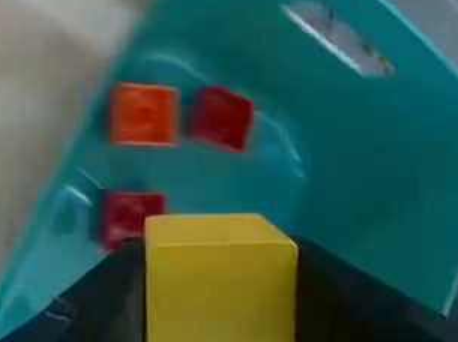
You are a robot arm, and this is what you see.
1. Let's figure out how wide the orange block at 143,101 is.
0.035 m.
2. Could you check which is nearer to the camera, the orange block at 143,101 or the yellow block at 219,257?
The yellow block.
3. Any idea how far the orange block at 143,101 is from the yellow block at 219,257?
0.183 m.
